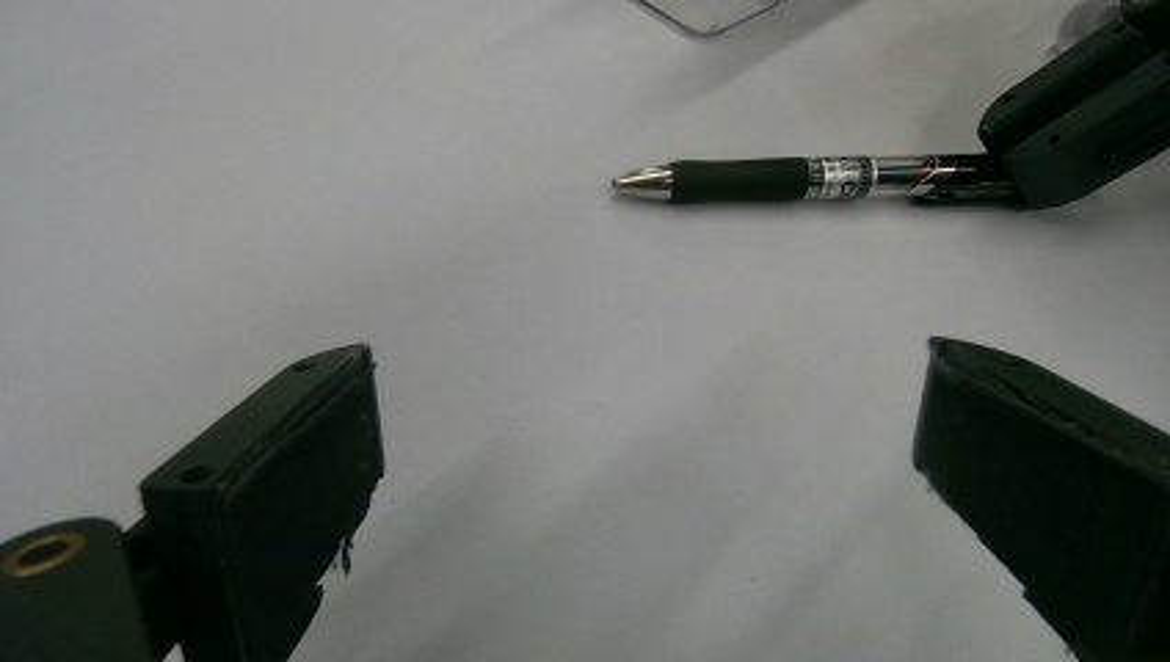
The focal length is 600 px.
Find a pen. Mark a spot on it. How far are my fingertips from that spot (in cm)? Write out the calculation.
Where the fingertips would meet: pixel (636, 371), depth: about 11.4 cm
Pen: pixel (964, 177), depth: about 17.2 cm
Ahead = object depth - fingertip depth = 17.2 - 11.4 = 5.8 cm
Right of the fingertips: about 10.0 cm
Down from the fingertips: about -5.2 cm
Total distance = sqrt(ahead^2 + right^2 + down^2) = sqrt(5.8^2 + 10.0^2 + (-5.2)^2) = 12.7 cm
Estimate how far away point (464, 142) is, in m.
0.18
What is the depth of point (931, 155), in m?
0.17
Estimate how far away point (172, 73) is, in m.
0.19
